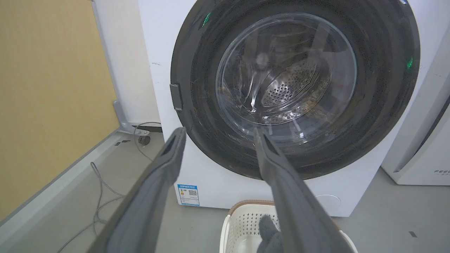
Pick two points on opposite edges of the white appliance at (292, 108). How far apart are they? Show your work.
Actual size: about 55.2 cm
Edge pixels: (158, 108), (409, 108)
Size in pixels = 409 - 158 = 251 px
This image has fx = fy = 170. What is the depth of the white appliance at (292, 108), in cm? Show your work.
Distance from the camera = focal length * actual size / size in pixels = 170 * 55.2 / 251 = 37.4 cm
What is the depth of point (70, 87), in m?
0.73
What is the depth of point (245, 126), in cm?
47.2
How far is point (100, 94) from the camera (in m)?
0.90
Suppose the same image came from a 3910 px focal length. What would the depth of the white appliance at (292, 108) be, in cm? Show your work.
Distance from the camera = focal length * actual size / size in pixels = 3910 * 55.2 / 251 = 859.9 cm
